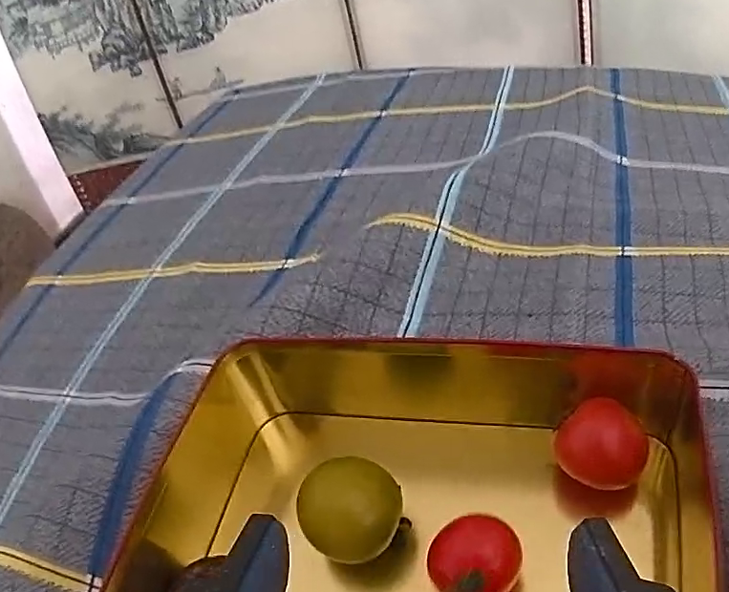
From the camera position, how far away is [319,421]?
247 millimetres

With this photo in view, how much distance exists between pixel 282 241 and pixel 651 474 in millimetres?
262

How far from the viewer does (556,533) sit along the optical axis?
18.9 cm

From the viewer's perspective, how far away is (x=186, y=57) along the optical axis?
4.040 feet

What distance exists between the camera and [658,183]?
33.7cm

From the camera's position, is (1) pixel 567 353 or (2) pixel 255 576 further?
(1) pixel 567 353

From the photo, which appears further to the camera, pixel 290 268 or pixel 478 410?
pixel 290 268

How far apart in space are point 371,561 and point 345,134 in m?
0.37

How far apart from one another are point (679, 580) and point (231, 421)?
0.570 ft

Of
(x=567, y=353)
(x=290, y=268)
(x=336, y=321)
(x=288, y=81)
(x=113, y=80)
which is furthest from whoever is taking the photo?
(x=113, y=80)

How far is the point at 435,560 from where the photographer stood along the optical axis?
0.17 meters

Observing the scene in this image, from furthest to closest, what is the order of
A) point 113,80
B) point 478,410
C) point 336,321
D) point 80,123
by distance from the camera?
1. point 80,123
2. point 113,80
3. point 336,321
4. point 478,410

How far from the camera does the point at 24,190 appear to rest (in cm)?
153.6

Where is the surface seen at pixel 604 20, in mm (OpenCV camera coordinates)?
(338, -420, 751)

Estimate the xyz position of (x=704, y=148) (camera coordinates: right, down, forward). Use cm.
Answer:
(24.0, -11.5, 36.5)

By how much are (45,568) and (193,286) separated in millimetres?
197

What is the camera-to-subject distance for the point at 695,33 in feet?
2.32

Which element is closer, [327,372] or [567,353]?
[567,353]

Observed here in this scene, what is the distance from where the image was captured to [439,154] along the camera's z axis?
0.42 meters

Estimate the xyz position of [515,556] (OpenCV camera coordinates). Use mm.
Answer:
(46, 79, 163)

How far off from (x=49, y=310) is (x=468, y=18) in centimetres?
80.5

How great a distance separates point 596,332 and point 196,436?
0.581 ft

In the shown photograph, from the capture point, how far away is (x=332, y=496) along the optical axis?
184 mm
